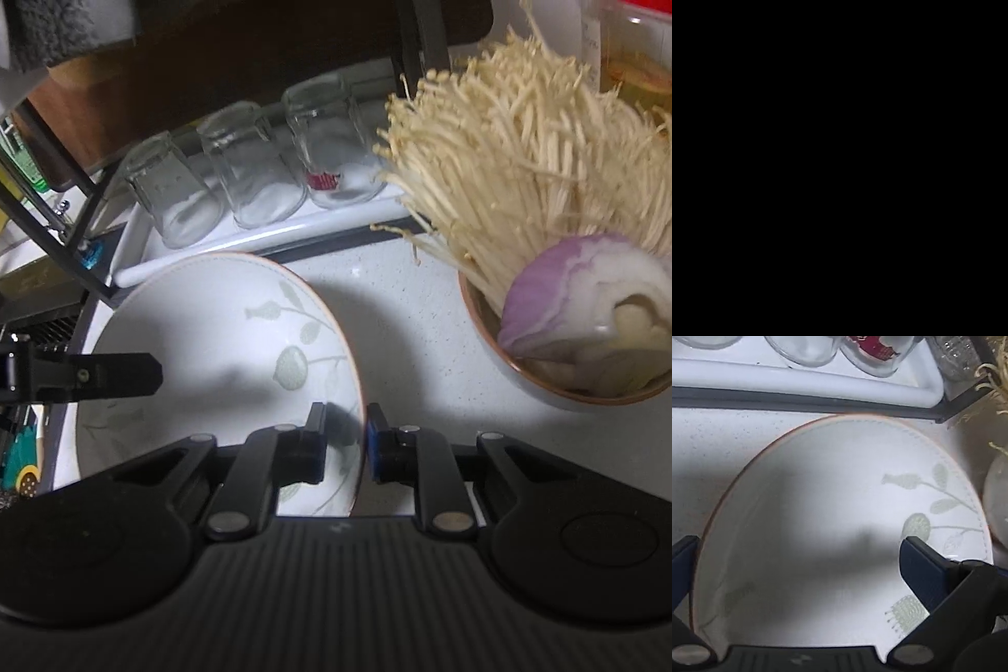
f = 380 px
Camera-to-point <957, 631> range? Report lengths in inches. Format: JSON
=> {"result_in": 2.9}
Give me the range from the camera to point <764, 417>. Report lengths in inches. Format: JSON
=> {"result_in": 9.1}
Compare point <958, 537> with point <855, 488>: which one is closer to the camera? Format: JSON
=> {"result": "point <855, 488>"}
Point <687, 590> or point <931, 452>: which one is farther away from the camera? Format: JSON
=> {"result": "point <931, 452>"}
